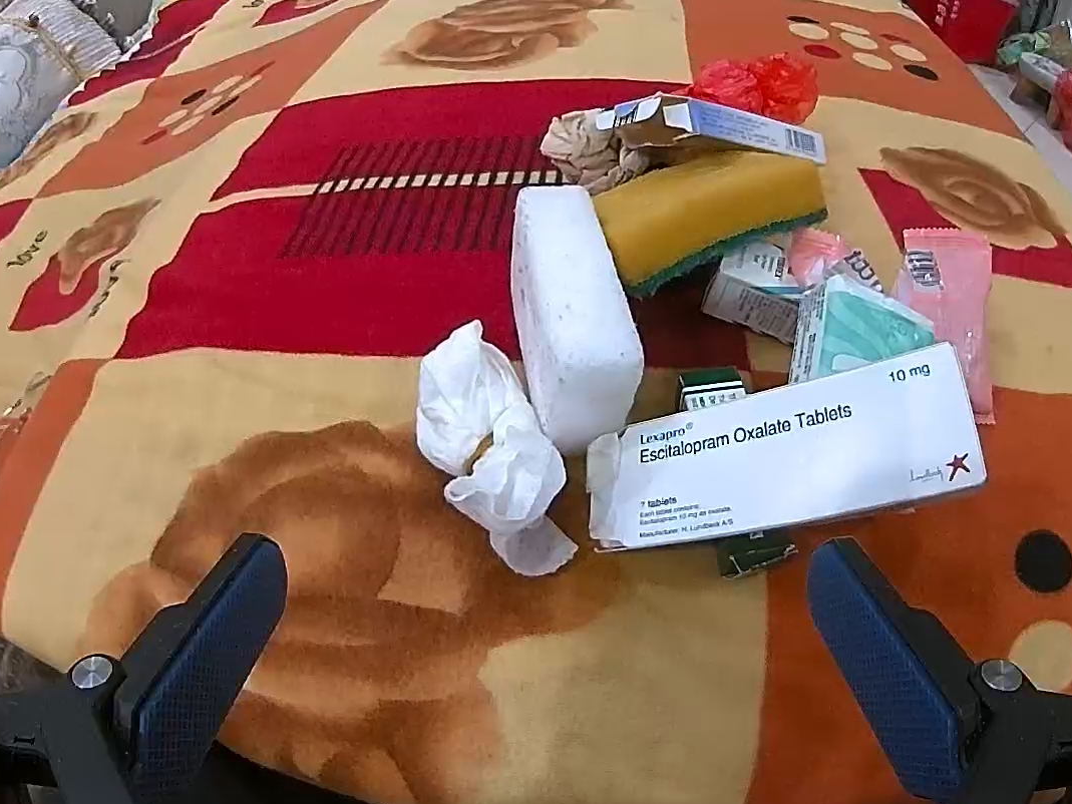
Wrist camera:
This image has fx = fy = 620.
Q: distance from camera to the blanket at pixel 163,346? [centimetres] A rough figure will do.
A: 28 centimetres
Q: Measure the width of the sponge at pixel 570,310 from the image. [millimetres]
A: 38 millimetres
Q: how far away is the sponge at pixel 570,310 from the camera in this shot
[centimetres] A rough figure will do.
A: 19 centimetres
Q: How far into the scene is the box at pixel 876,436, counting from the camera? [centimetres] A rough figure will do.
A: 15 centimetres
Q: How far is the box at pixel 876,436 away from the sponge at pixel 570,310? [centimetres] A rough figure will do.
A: 10 centimetres
